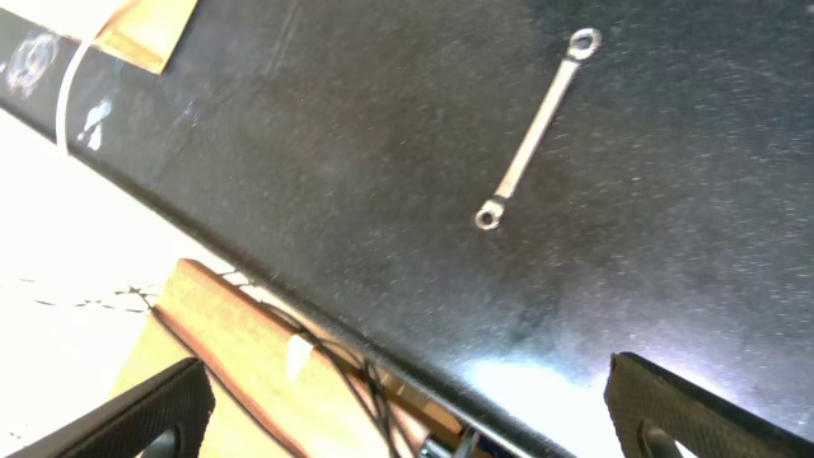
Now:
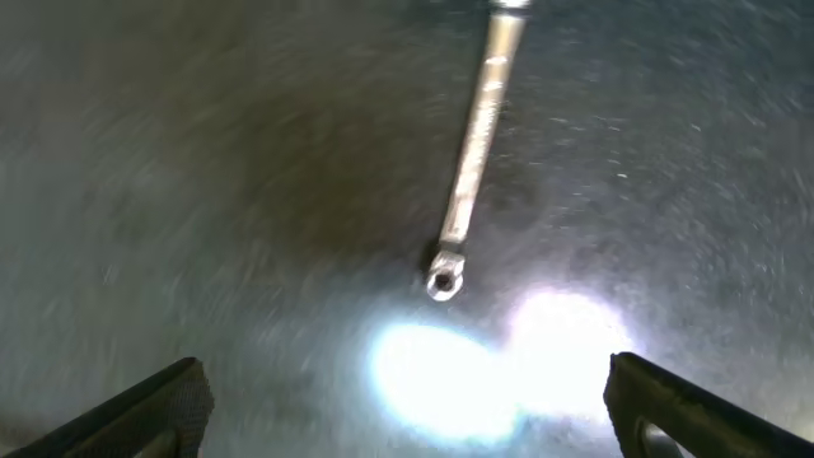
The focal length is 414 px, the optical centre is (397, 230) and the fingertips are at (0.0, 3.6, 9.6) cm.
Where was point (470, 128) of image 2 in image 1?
[530, 128]
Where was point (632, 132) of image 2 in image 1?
[650, 151]
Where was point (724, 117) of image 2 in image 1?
[728, 151]
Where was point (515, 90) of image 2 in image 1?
[570, 111]
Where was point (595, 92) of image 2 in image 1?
[628, 119]
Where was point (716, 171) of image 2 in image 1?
[714, 188]
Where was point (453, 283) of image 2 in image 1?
[492, 219]
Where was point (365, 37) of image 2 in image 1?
[480, 66]
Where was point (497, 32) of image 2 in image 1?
[563, 72]
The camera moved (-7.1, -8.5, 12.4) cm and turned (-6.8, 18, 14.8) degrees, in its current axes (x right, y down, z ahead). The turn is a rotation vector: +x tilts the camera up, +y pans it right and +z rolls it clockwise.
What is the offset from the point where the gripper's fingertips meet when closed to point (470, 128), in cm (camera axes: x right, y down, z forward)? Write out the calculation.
Same point in image 1: (530, 128)
Lens distortion: small
With the camera's turn undone = (530, 128) rotated by (6.8, -18, -14.8) degrees = (363, 65)
Parallax in x = 363 - 470 = -107 px
Pixels from centre = 363 - 397 = -34 px
Depth = (focal length · move right - pixels from centre · move ahead) / parallax = (414 · (-7.1) - (-34) · 12.4) / (-107) = (-2939.4 - (-421.6)) / (-107) = -2517.8 / (-107) = 23.5 cm
Right of the camera = (x - centre x) · depth / focal length = (470 - 397) · 23.5 / 414 = 4.1 cm
Down from the camera = (y - centre y) · depth / focal length = (128 - 230) · 23.5 / 414 = -5.8 cm
From the fingertips = (right, down, depth) - fingertips = (4.1, -5.8, 23.5) - (0.0, 3.6, 9.6) = (4.1, -9.4, 13.9) cm
Would closing now pinch that exact spot? no
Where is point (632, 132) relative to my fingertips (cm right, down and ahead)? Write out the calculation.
Same point in image 1: (650, 151)
Lens distortion: small
With the camera's turn undone = (650, 151) rotated by (6.8, -18, -14.8) degrees = (472, 70)
Parallax in x = 472 - 632 = -160 px
Pixels from centre = 472 - 397 = 75 px
Depth = (focal length · move right - pixels from centre · move ahead) / parallax = (414 · (-7.1) - 75 · 12.4) / (-160) = (-2939.4 - 930) / (-160) = -3869.4 / (-160) = 24.2 cm
Right of the camera ≈ 13.9 cm
Down from the camera ≈ -5.7 cm
From the fingertips = (right, down, depth) - fingertips = (13.9, -5.7, 24.2) - (0.0, 3.6, 9.6) = (13.9, -9.3, 14.6) cm
Would closing now pinch that exact spot? no
